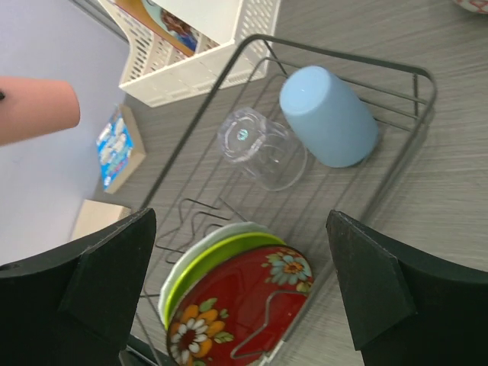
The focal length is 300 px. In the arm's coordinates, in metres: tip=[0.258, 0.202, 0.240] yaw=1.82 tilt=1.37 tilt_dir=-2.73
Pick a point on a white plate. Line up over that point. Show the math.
White plate: at (229, 230)
Spot straight below the gripper: (373, 273)
Gap right in the image ≈ -0.096 m
Gap up in the image ≈ 0.034 m
Image right, in the arm's axes = (cos(yaw), sin(yaw)) = (cos(1.82), sin(1.82)) = (-0.247, 0.969)
Image up, in the arm's axes = (-sin(yaw), cos(yaw)) = (-0.969, -0.247)
Move = gap right * image right + gap up * image up = -0.096 * (-0.247, 0.969) + 0.034 * (-0.969, -0.247) = (-0.009, -0.101) m
New position = tip + move = (0.258, 0.202) + (-0.009, -0.101) = (0.249, 0.101) m
Length of the move = sqrt((-0.009)^2 + (-0.101)^2) = 0.101 m
Lined up before the move (within 0.02 m)? 0.101 >= 0.02, so no
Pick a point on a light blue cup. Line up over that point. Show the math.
Light blue cup: at (324, 112)
Spot straight below the gripper: (373, 273)
Gap right in the image ≈ 0.014 m, after correcting for the viewing angle (in raw pixels, the point is left of the landing spot)
Gap up in the image ≈ 0.122 m
Image right, in the arm's axes = (cos(yaw), sin(yaw)) = (cos(1.82), sin(1.82)) = (-0.247, 0.969)
Image up, in the arm's axes = (-sin(yaw), cos(yaw)) = (-0.969, -0.247)
Move = gap right * image right + gap up * image up = 0.014 * (-0.247, 0.969) + 0.122 * (-0.969, -0.247) = (-0.122, -0.017) m
New position = tip + move = (0.258, 0.202) + (-0.122, -0.017) = (0.136, 0.185) m
Length of the move = sqrt((-0.122)^2 + (-0.017)^2) = 0.123 m
Lined up before the move (within 0.02 m)? 0.123 >= 0.02, so no
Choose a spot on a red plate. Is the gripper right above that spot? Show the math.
Red plate: at (217, 328)
Spot straight below the gripper: (373, 273)
Gap right in the image ≈ -0.131 m
Gap up in the image ≈ -0.052 m
Image right, in the arm's axes = (cos(yaw), sin(yaw)) = (cos(1.82), sin(1.82)) = (-0.247, 0.969)
Image up, in the arm's axes = (-sin(yaw), cos(yaw)) = (-0.969, -0.247)
Move = gap right * image right + gap up * image up = -0.131 * (-0.247, 0.969) + (-0.052) * (-0.969, -0.247) = (0.083, -0.114) m
New position = tip + move = (0.258, 0.202) + (0.083, -0.114) = (0.341, 0.088) m
Length of the move = sqrt(0.083^2 + (-0.114)^2) = 0.141 m
Lined up (within 0.02 m)? 0.141 >= 0.02, so no
